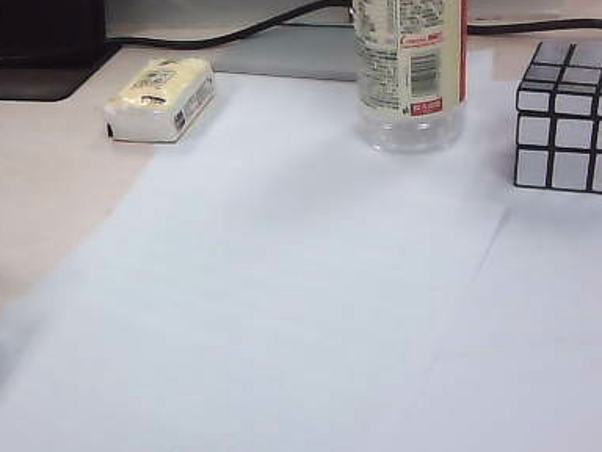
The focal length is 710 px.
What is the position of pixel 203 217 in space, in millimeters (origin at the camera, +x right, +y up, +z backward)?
(-57, 5, -409)

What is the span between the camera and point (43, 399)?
310 millimetres

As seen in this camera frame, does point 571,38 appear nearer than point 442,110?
No

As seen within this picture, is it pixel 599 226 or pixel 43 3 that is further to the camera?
pixel 43 3

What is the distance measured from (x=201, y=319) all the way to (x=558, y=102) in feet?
0.674

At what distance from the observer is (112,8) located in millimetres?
669

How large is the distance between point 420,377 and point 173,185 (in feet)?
0.680

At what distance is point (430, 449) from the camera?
273 mm

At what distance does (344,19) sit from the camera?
1.982 ft

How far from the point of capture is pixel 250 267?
0.368 metres

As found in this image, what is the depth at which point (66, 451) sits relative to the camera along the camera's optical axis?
28.7 cm

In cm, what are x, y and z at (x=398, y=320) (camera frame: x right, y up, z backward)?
(4.4, -4.3, -32.8)

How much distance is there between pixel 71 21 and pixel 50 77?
7.2 centimetres

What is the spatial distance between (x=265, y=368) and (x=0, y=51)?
1.621 feet

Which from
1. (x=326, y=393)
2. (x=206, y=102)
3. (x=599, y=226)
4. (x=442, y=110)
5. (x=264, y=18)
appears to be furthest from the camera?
(x=264, y=18)

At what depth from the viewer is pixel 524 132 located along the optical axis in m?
0.380

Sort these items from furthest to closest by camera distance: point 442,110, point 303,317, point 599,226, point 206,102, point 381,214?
point 206,102 > point 442,110 > point 381,214 > point 599,226 > point 303,317

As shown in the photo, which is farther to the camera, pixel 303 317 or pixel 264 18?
pixel 264 18

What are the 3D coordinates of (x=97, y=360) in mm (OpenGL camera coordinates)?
(-94, -62, -326)

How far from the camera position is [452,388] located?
11.63 inches

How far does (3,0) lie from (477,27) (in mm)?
428

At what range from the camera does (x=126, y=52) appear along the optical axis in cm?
62.4
